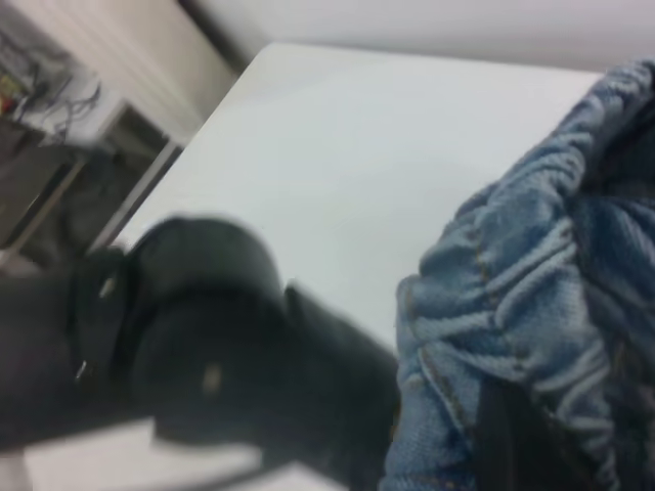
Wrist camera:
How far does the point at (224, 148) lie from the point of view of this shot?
764 mm

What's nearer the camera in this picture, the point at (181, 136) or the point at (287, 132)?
the point at (287, 132)

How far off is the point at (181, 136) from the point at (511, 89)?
600 mm

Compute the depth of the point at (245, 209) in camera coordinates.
667 mm

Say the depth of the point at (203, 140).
812 mm

